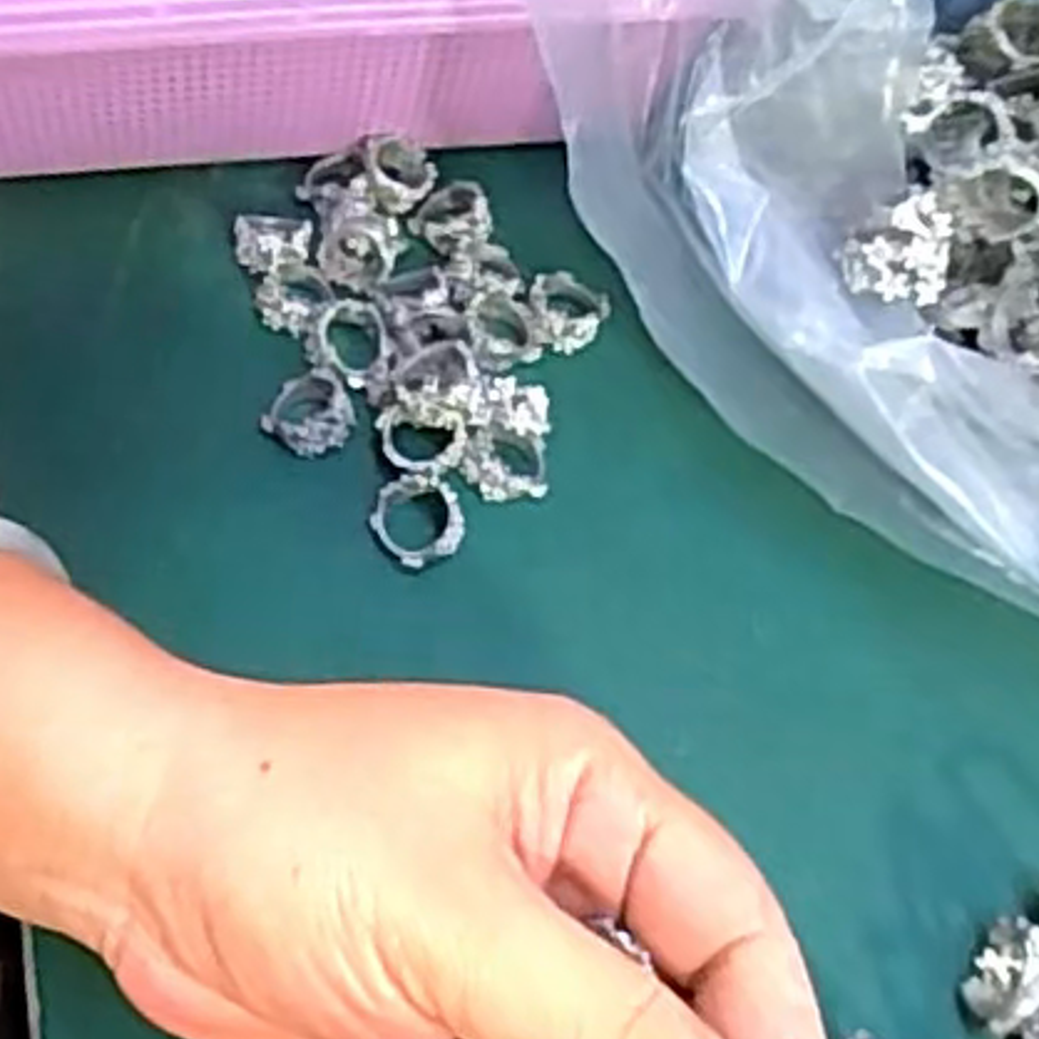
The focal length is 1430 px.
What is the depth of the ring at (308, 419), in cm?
37.3
